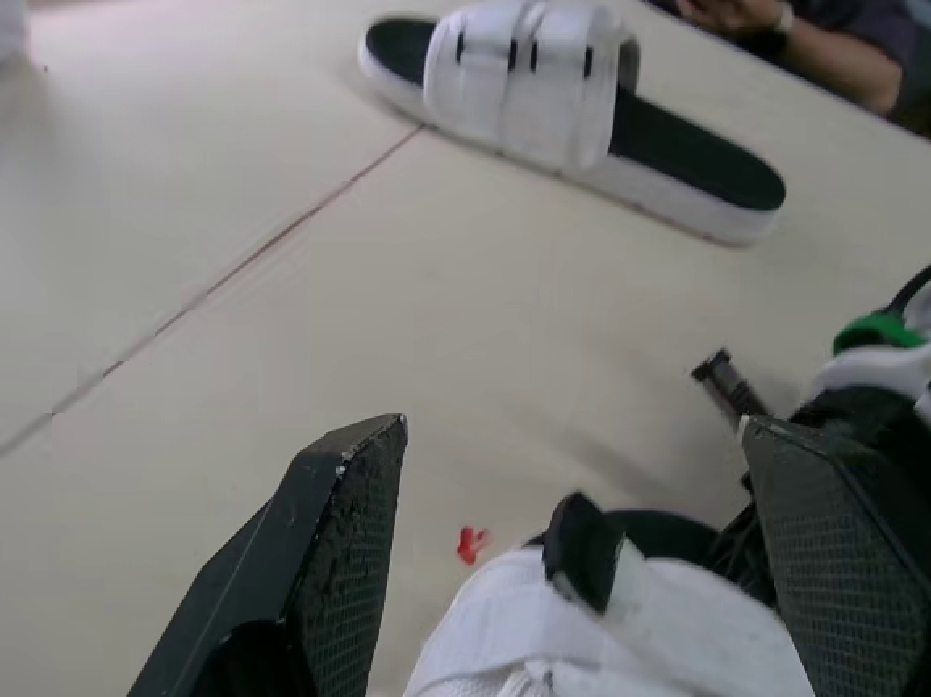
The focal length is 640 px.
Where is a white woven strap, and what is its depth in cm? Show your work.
Pixel: (521, 73)
Edges: (426, 58), (615, 93)
Size in the image = sqrt((615 - 426)^2 + (93 - 58)^2) = 192 px
Real size ≈ 9.3 cm
Distance = focal length * real size / size in the image = 640 * 9.3 / 192 = 31.0 cm
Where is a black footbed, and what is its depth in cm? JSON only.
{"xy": [636, 129], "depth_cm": 33.8}
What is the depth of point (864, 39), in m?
0.841
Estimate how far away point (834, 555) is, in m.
0.074
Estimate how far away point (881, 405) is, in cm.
20.2
